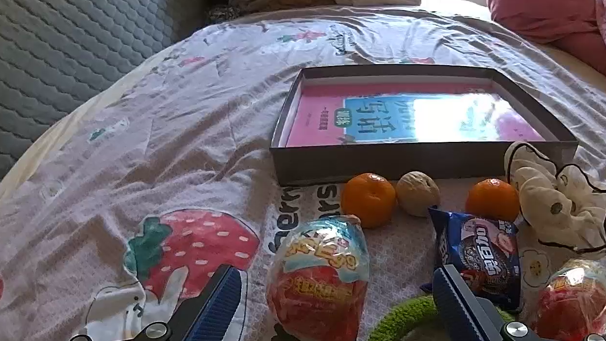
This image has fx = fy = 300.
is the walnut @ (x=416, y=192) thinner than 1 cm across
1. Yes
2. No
2
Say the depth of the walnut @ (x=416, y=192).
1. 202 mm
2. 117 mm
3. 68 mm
1
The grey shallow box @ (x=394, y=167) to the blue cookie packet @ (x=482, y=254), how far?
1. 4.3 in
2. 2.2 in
1
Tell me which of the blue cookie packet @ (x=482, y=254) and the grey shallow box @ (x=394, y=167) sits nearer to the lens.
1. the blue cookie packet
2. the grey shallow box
1
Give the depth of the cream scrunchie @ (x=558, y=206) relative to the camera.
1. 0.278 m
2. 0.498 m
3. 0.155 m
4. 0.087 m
3
